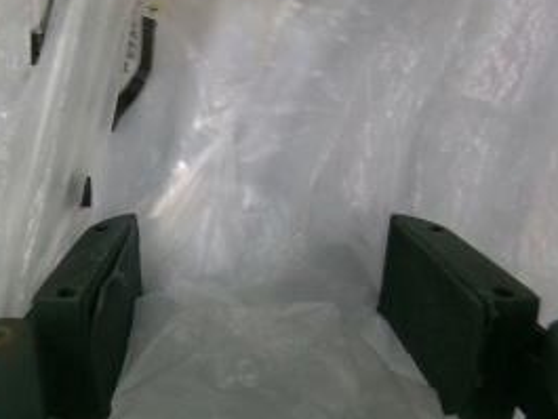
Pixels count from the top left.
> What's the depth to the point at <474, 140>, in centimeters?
11.1 centimeters
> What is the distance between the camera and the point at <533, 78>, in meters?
0.112 meters
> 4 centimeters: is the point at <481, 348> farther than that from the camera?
yes
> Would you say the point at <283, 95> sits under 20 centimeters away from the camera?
yes
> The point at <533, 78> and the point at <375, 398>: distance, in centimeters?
8.0 centimeters
